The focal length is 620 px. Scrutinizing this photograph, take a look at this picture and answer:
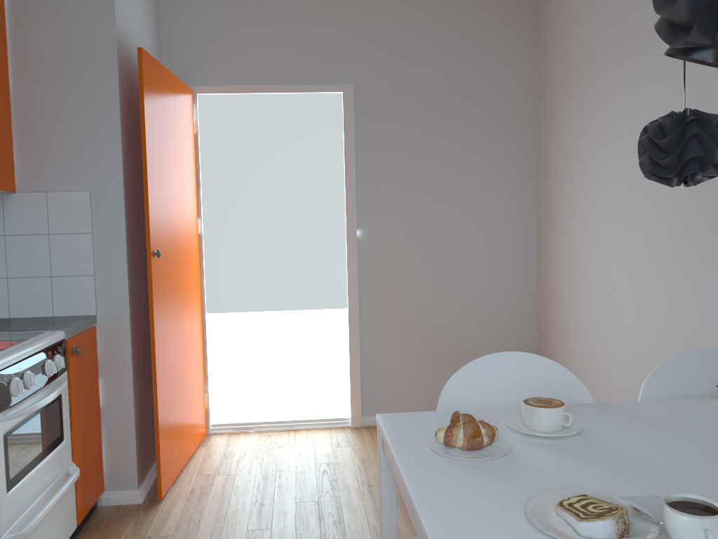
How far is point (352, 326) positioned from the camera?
3.75 m

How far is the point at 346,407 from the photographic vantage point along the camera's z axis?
7890mm

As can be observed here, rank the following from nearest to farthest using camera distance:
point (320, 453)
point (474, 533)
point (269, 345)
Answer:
point (474, 533) → point (320, 453) → point (269, 345)

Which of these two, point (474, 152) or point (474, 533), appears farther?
point (474, 152)

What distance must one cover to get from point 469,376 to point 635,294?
136 centimetres

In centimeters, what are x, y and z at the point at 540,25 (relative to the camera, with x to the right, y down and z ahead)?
(119, -141, 369)

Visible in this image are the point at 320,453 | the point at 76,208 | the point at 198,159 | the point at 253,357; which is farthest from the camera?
the point at 253,357

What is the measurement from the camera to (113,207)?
274 centimetres

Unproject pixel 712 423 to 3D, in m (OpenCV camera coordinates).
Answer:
(0.84, 0.36, 1.40)

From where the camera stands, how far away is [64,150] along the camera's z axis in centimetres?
271

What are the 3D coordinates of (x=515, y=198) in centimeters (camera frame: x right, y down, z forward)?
(107, -39, 380)

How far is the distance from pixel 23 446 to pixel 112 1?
1.86 m

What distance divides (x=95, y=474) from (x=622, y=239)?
256 cm

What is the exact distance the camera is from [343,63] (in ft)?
12.1

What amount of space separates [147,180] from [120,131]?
9.6 inches

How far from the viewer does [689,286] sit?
236cm

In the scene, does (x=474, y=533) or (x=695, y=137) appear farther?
(x=695, y=137)

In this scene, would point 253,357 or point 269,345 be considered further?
point 269,345

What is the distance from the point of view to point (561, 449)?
4.15 feet

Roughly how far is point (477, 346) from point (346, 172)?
1336 mm

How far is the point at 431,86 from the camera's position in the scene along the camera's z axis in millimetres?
3726

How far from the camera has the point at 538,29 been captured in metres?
3.71

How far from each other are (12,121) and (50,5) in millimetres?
520
